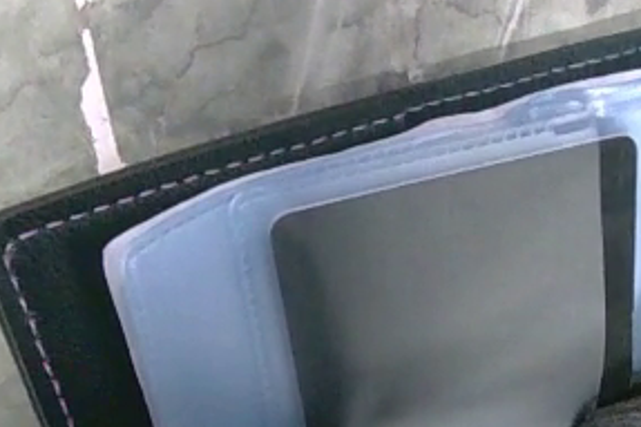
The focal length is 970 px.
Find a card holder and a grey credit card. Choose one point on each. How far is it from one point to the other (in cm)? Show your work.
Card holder: at (48, 235), depth: about 11.8 cm
Grey credit card: at (461, 273), depth: about 14.1 cm
Difference across the image: about 5.3 cm
Depth difference = 14.1 - 11.8 = 2.3 cm
Straight-line distance = sqrt(difference across the image^2 + depth difference^2) = sqrt(5.3^2 + 2.3^2) = 5.8 cm
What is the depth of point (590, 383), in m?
0.156
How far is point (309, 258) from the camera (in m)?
0.132
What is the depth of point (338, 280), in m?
0.135
